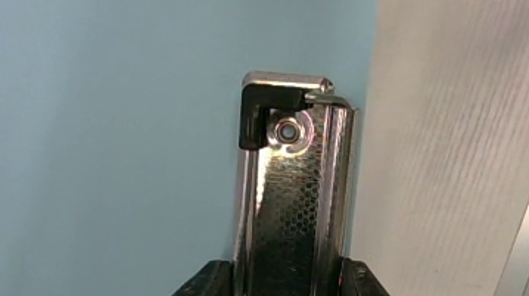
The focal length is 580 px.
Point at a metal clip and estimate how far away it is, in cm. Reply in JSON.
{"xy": [295, 140], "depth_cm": 14.1}
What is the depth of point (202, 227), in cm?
33.0
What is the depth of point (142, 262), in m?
0.33
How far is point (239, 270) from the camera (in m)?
0.15
